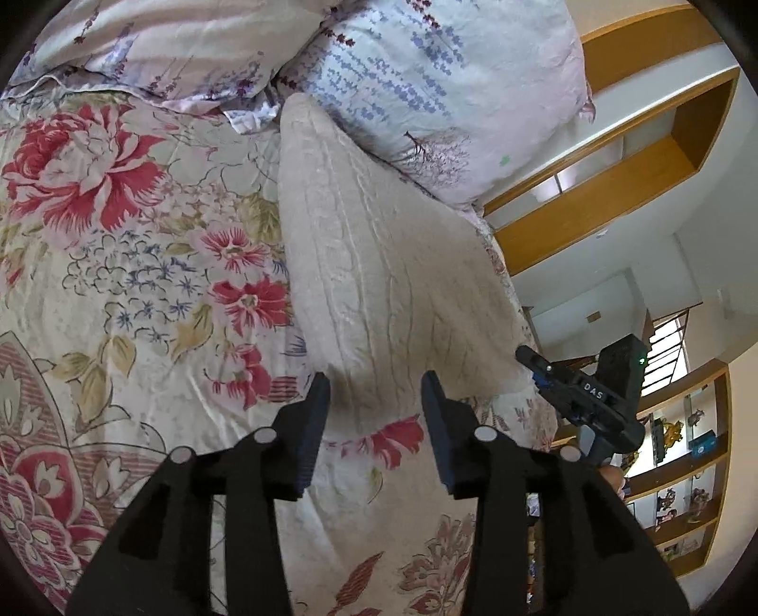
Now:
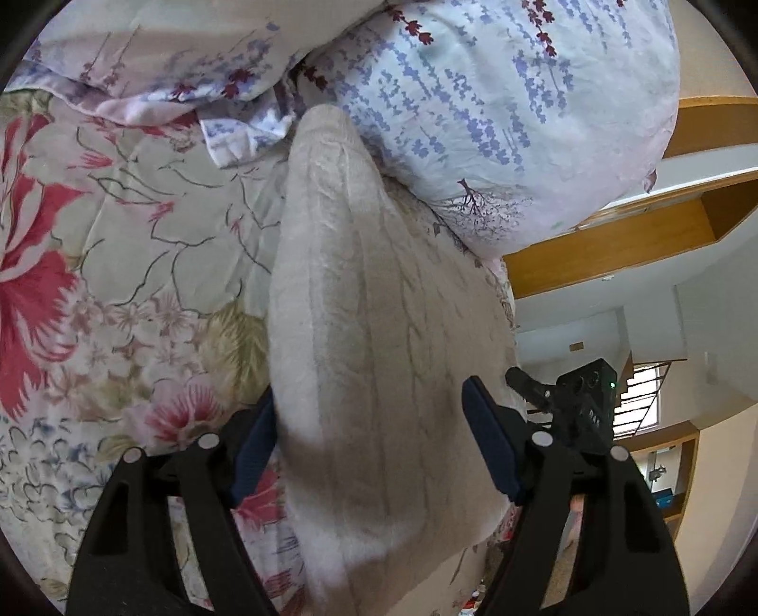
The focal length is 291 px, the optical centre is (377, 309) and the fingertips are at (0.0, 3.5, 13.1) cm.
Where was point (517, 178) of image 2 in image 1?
[447, 122]
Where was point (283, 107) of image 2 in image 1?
[271, 102]
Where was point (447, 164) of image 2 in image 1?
[390, 122]
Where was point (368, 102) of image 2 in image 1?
[324, 89]
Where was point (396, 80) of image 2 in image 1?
[338, 72]
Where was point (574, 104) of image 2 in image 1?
[470, 55]
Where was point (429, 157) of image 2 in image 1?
[375, 118]
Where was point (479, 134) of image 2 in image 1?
[404, 94]
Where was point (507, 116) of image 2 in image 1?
[420, 77]
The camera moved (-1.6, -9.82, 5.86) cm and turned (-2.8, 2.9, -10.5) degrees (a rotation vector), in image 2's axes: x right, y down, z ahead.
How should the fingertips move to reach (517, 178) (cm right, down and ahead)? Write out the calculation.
Same point in image 1: (447, 122)
Lens distortion: too large to triangulate
Estimated depth ≈ 21.9 cm
Right of the camera ≈ 12.4 cm
Down from the camera ≈ -11.7 cm
Offset = (right, down, depth) - fingertips = (12.4, -11.7, 21.9) - (0.0, 3.5, 13.1) = (12.4, -15.2, 8.8) cm
Would the fingertips close on that exact spot? no
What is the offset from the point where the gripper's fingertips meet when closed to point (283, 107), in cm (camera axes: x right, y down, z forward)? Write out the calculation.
Same point in image 1: (271, 102)
Lens distortion: too large to triangulate
Estimated depth ≈ 12.7 cm
Right of the camera ≈ -5.2 cm
Down from the camera ≈ -11.2 cm
Offset = (right, down, depth) - fingertips = (-5.2, -11.2, 12.7) - (0.0, 3.5, 13.1) = (-5.2, -14.7, -0.4) cm
Would the fingertips close on that exact spot? no
